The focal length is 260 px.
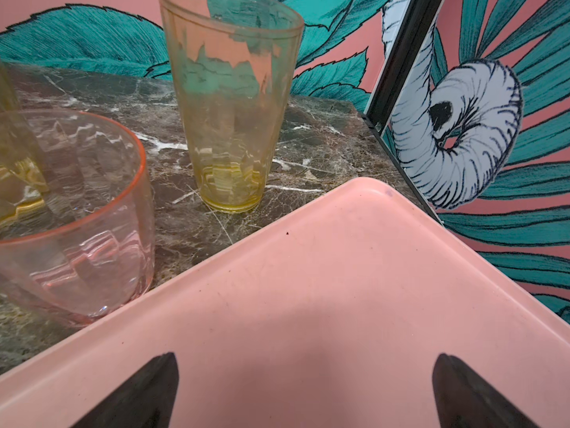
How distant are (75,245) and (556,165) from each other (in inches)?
14.27

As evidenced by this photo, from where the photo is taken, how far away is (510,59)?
27.1 cm

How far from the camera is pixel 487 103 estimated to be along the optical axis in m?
0.295

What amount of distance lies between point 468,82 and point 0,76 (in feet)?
1.408

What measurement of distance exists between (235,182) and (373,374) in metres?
0.163

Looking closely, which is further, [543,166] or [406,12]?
[406,12]

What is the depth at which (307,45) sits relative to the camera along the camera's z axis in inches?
15.70

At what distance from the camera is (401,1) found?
377 mm

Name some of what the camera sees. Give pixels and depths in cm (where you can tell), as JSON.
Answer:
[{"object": "tall amber glass", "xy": [231, 117]}, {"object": "tray", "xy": [337, 280], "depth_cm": 21.3}, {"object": "pink glass", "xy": [51, 227]}]

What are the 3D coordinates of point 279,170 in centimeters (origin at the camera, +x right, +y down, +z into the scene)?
(-0.5, -4.5, 29.7)

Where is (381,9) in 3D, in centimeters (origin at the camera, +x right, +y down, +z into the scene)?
(14.2, -27.8, 38.1)

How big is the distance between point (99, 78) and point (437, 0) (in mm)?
458

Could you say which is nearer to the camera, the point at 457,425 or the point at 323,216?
the point at 457,425

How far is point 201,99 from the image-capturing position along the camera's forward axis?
168 millimetres

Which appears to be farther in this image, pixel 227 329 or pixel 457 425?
pixel 227 329

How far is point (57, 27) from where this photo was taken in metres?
0.341

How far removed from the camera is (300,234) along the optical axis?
0.238 metres

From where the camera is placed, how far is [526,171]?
25.7 cm
